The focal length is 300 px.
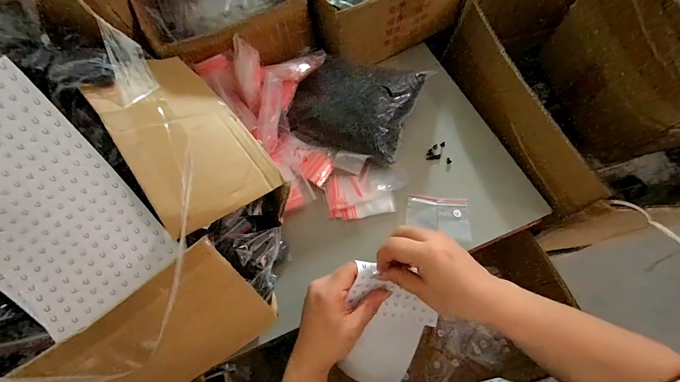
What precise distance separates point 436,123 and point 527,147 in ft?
0.433

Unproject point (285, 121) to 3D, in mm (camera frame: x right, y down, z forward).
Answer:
(-79, -100, 434)

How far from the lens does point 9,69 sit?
0.864 feet

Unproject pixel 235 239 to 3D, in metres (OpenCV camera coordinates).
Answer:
(-0.122, 0.057, 0.351)

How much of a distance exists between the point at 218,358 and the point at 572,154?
0.470 m

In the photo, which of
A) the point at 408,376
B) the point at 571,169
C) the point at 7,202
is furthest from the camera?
the point at 408,376

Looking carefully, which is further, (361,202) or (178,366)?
(361,202)

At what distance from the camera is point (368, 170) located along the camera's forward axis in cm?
42.7

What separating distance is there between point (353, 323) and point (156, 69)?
36.6 cm

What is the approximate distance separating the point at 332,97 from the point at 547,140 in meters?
0.295

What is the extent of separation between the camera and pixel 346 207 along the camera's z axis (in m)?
0.413

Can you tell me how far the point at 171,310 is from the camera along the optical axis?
279mm

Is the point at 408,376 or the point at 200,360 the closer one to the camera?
the point at 200,360

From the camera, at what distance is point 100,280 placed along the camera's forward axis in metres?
0.285

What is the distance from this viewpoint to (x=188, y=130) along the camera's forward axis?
313 mm

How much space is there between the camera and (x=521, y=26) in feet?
2.122

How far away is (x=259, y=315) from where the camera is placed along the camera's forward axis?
0.317 meters

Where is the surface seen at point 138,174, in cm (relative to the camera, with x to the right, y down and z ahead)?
(-18.3, -1.5, 27.4)

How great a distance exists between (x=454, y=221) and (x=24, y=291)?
18.29 inches

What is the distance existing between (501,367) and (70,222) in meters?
0.584

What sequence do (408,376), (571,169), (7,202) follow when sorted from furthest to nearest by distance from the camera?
(408,376)
(571,169)
(7,202)

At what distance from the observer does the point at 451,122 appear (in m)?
0.467

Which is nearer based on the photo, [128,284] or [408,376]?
[128,284]
